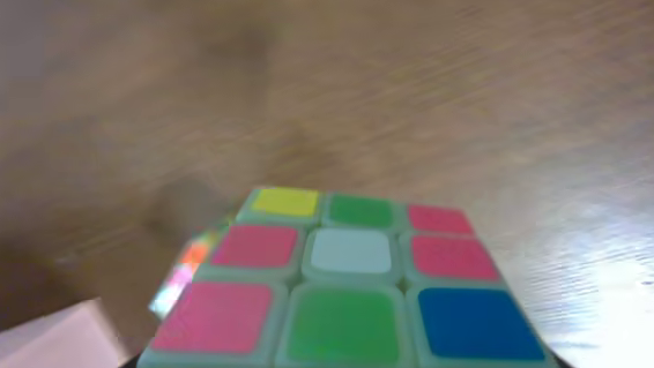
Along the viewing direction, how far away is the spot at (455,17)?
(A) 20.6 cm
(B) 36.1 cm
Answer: A
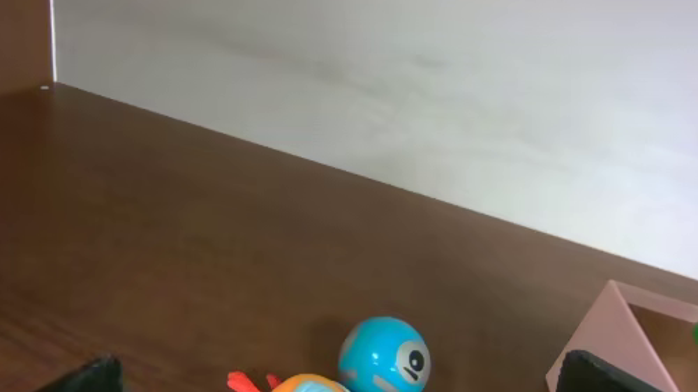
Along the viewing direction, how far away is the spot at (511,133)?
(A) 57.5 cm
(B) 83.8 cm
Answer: A
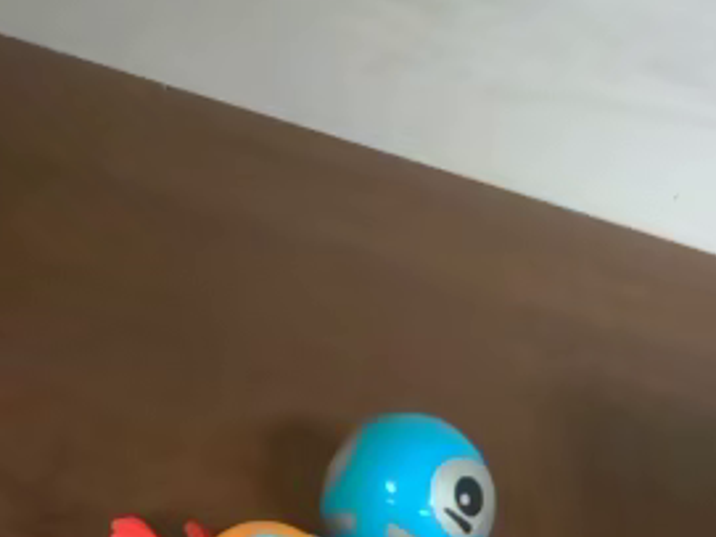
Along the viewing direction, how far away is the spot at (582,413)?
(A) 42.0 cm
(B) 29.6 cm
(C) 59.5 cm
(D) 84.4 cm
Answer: A
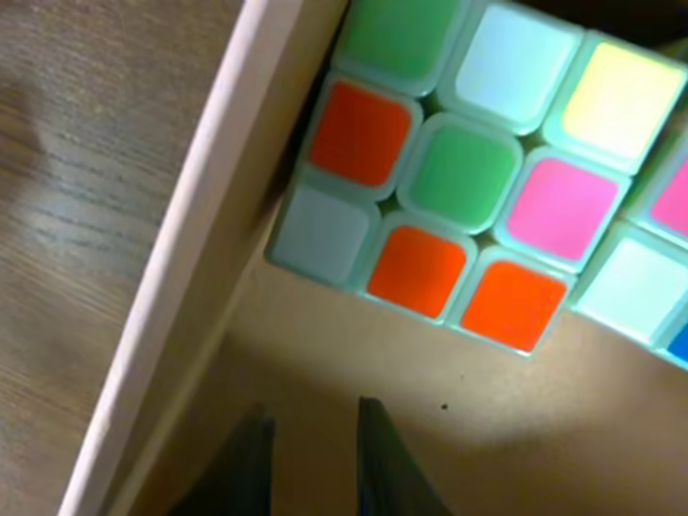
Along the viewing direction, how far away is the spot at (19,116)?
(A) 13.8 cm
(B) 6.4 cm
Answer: A
